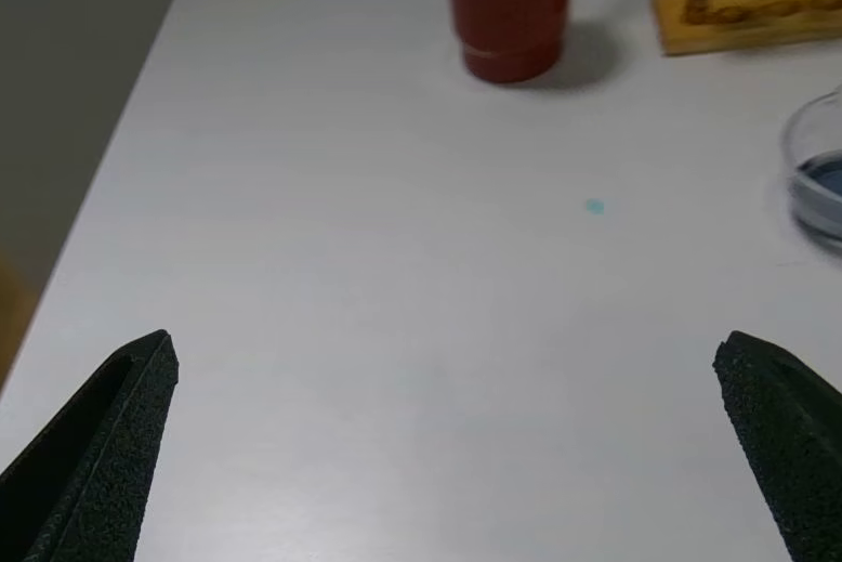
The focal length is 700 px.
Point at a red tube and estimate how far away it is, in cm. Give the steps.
Position in the image: (504, 24)
Edge pixels: (458, 36), (563, 36)
Apparent size = 563 - 458 = 105 px
Actual size ≈ 6.7 cm
Distance = focal length * actual size / apparent size = 700 * 6.7 / 105 = 44.7 cm
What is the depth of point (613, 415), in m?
0.321
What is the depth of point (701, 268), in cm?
35.6
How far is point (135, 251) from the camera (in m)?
0.435
